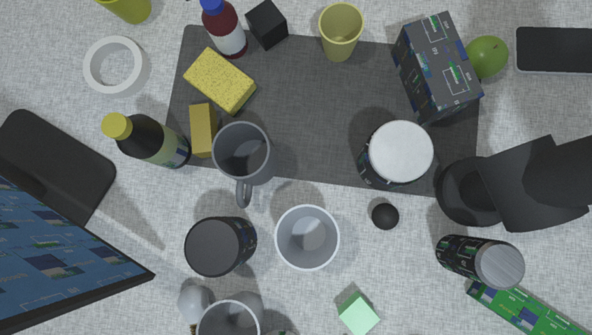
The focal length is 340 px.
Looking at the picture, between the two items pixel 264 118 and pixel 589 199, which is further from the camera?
pixel 264 118

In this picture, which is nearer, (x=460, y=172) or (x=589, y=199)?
(x=589, y=199)

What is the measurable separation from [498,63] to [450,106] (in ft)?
0.372

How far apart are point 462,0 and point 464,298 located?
18.47 inches

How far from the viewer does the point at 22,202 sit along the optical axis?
0.422m

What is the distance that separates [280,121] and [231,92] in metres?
0.089

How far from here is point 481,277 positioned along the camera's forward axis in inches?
14.36

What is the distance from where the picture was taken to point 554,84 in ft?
1.708

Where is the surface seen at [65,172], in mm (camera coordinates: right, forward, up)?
(-371, 541, -8)

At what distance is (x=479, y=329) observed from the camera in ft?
1.568

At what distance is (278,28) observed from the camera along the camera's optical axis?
0.520 metres

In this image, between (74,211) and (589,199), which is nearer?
(589,199)

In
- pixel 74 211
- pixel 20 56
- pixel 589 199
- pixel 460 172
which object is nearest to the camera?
pixel 589 199

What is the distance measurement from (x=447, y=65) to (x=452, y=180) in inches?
6.19

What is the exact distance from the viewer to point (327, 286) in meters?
0.499

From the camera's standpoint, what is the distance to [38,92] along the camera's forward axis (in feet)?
1.888

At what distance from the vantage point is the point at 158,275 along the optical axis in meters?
0.518

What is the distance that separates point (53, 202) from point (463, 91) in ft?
2.082

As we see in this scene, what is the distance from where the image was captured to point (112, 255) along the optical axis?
42.3 cm

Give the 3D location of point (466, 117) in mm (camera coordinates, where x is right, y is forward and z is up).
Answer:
(265, 520, 77)

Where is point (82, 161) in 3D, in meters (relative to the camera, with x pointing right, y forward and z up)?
(-0.345, 0.542, 0.010)

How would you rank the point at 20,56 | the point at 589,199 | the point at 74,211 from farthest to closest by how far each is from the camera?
the point at 20,56, the point at 74,211, the point at 589,199

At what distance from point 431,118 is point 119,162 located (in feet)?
1.619
